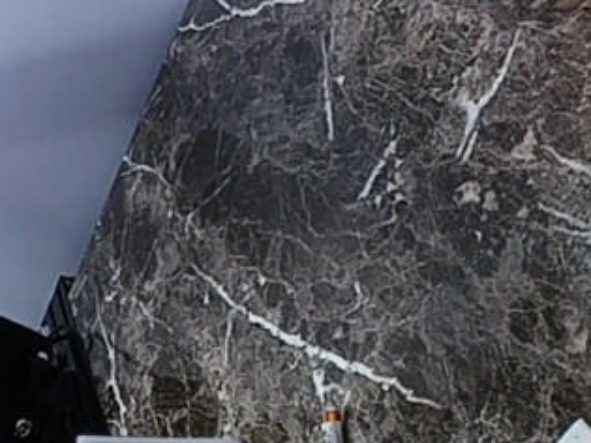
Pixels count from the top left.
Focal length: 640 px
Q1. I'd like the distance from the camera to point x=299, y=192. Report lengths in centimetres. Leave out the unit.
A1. 41.6

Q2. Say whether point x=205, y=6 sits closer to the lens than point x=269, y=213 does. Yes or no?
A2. No.

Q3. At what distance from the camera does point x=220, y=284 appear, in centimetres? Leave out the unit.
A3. 46.4

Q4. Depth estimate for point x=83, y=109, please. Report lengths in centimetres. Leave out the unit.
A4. 71.7

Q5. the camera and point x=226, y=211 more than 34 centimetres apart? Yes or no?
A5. Yes.

